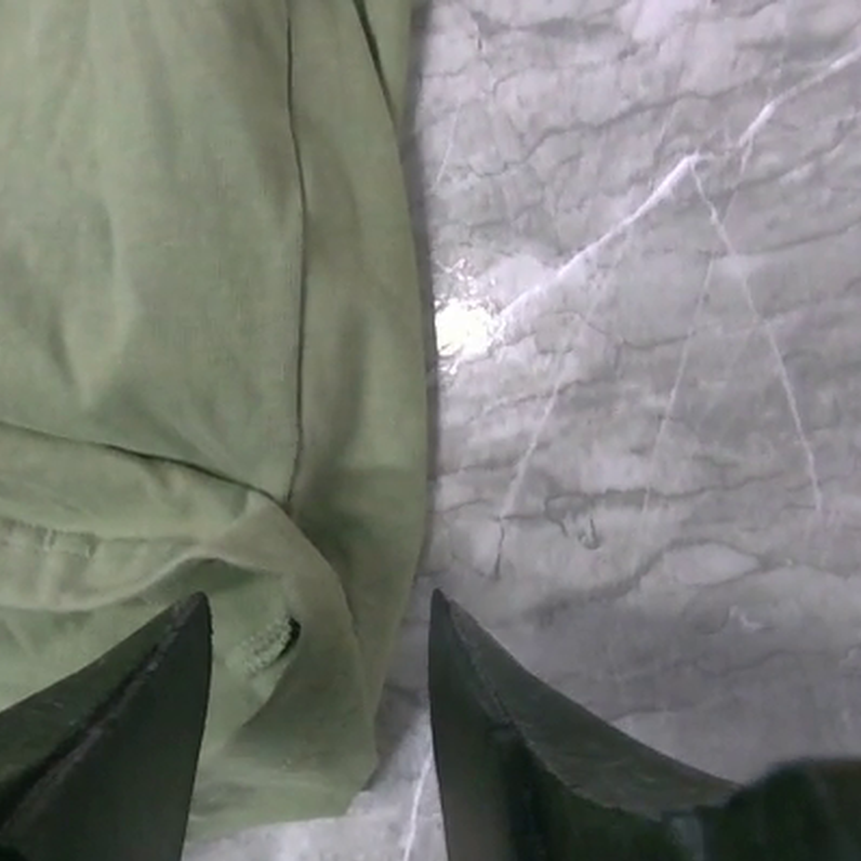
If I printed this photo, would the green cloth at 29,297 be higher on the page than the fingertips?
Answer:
Yes.
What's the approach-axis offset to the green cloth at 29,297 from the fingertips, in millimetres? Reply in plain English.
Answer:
The approach depth from the fingertips to the green cloth at 29,297 is about 58 millimetres.
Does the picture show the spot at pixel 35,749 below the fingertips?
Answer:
Yes.
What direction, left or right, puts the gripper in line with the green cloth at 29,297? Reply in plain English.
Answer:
To reach the green cloth at 29,297, the hand has to go left.
